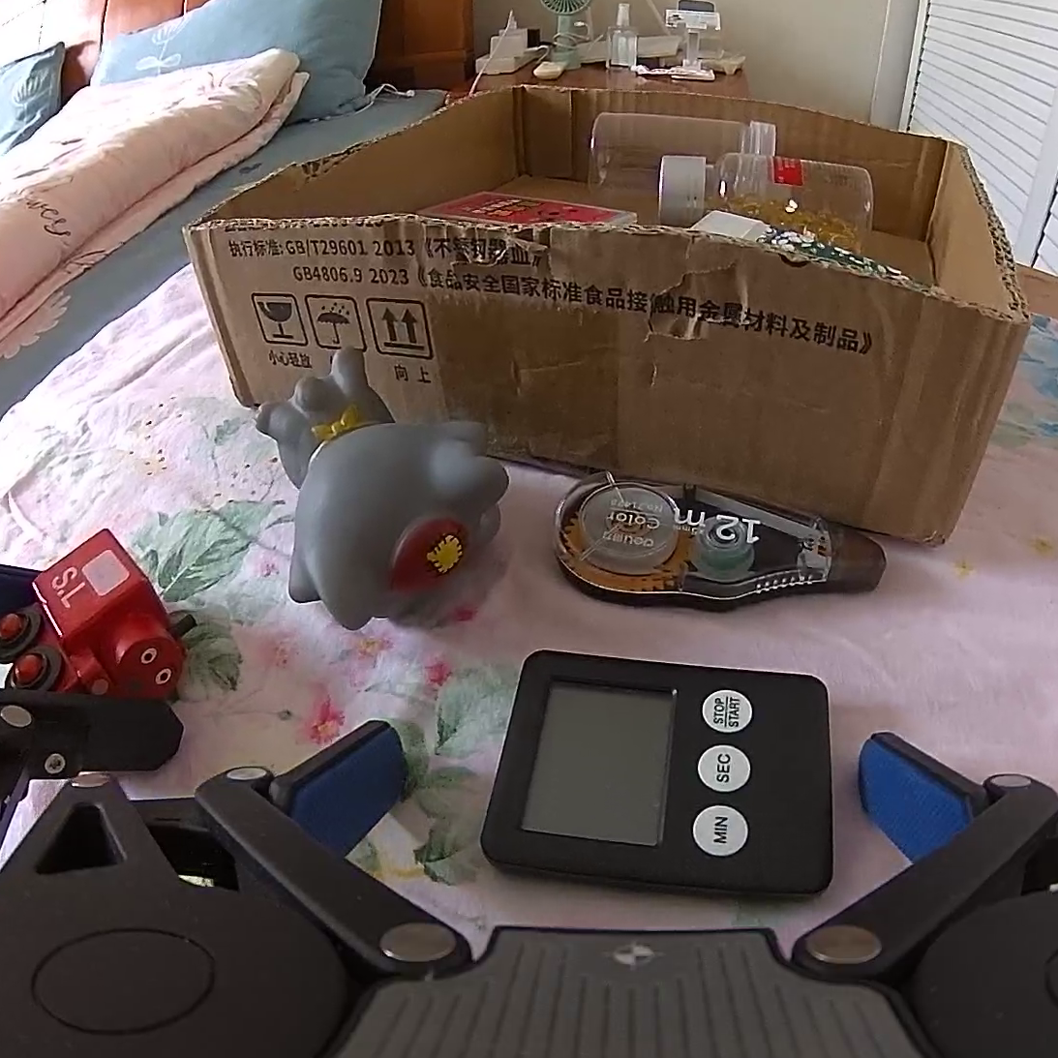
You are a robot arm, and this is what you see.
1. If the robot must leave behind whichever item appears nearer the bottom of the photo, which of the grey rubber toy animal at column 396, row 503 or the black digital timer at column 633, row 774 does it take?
the grey rubber toy animal
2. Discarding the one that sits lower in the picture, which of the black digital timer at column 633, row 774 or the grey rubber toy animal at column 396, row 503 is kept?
the grey rubber toy animal
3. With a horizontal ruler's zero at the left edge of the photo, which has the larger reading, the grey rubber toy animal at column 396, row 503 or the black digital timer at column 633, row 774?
the black digital timer
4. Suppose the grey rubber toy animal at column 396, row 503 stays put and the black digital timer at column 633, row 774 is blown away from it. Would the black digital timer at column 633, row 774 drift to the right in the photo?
yes
